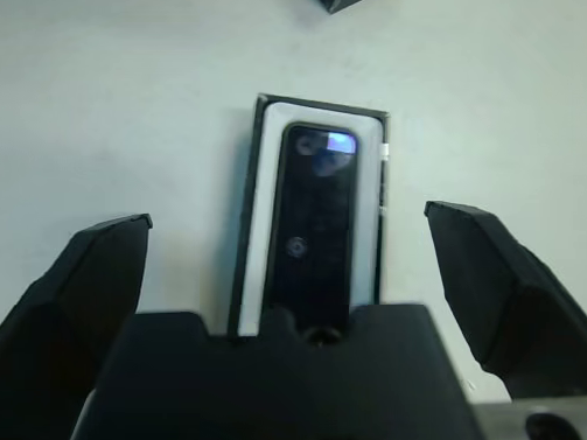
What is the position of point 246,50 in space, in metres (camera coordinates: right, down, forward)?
(-0.020, -0.074, 0.154)

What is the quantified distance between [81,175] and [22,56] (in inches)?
2.24

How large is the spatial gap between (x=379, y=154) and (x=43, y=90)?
5.28 inches

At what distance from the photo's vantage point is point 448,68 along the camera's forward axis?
6.60 inches

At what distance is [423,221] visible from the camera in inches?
5.90

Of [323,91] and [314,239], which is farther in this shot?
[323,91]

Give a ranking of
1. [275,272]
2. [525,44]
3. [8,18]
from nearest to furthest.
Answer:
[275,272]
[8,18]
[525,44]

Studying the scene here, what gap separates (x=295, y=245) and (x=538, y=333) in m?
0.07

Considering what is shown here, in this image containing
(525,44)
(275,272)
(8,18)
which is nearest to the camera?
(275,272)

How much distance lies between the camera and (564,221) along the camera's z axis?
0.16m

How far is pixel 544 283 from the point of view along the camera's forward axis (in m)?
0.07

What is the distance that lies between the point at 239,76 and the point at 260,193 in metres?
0.06

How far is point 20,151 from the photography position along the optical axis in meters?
0.13

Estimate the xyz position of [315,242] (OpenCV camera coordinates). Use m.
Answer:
(0.008, 0.008, 0.118)

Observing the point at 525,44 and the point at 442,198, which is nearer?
the point at 442,198

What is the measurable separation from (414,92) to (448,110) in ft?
0.06

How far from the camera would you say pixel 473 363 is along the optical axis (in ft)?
0.46

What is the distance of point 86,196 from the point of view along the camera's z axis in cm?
13.0

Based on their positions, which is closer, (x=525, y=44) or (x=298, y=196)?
(x=298, y=196)

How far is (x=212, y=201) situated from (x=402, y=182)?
0.266 ft

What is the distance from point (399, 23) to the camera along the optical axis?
0.555 ft

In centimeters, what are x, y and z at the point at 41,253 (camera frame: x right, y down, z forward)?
(-9.2, 1.2, 12.4)

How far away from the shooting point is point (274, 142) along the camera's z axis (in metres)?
0.12
